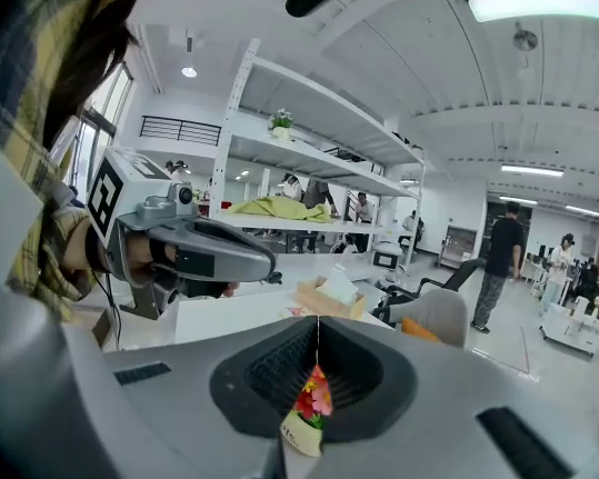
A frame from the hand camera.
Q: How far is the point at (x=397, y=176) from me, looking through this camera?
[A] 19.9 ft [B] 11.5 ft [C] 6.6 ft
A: C
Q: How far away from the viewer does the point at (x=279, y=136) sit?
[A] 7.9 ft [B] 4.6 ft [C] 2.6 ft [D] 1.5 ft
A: C
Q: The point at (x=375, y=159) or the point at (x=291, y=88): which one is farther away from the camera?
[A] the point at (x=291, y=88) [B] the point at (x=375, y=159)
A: B
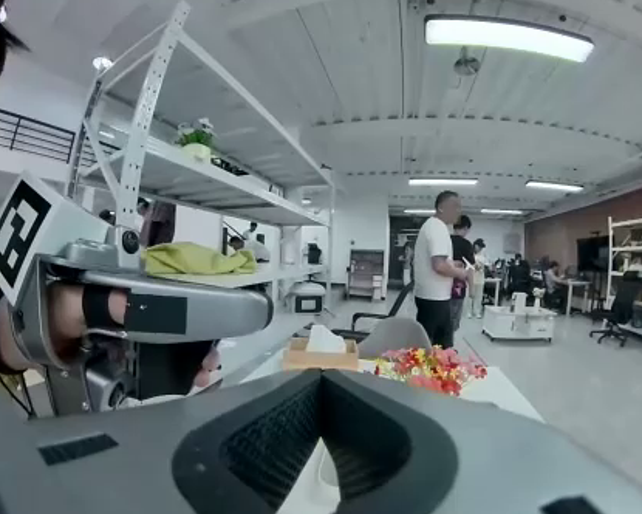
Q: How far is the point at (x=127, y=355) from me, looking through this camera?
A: 0.4 ft.
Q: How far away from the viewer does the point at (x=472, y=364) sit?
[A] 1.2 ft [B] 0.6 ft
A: A
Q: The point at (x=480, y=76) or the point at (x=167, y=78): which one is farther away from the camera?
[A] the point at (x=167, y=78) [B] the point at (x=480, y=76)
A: B
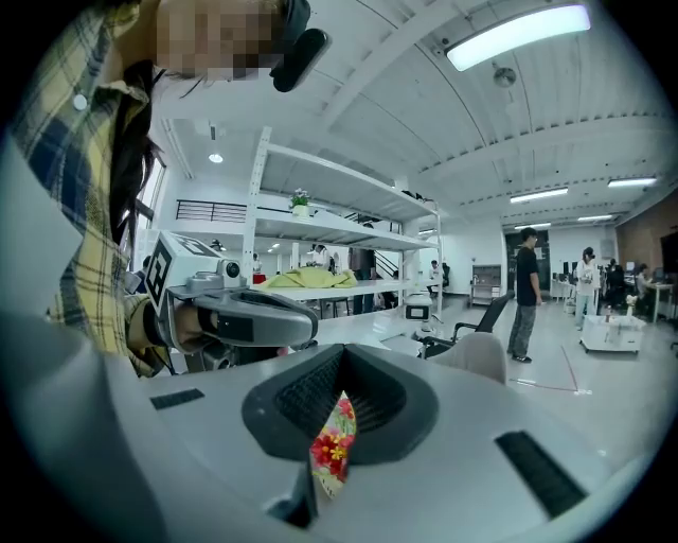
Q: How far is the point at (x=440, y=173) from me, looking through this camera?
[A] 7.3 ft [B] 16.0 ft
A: A
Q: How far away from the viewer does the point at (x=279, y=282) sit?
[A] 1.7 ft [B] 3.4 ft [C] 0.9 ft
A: B
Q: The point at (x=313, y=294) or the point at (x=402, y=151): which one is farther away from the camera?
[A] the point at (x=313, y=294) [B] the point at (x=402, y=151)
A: B
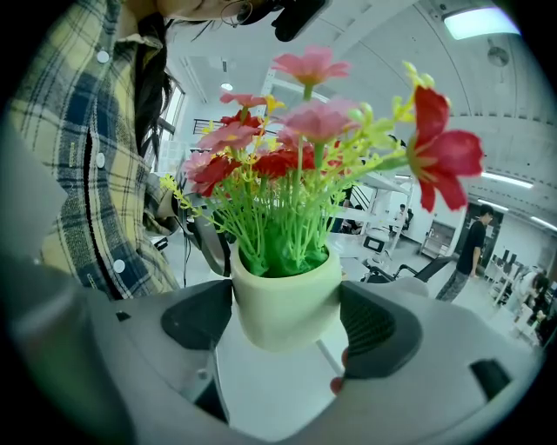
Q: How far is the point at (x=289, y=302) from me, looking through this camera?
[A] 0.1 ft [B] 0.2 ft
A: B
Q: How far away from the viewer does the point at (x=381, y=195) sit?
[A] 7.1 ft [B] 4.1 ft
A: B
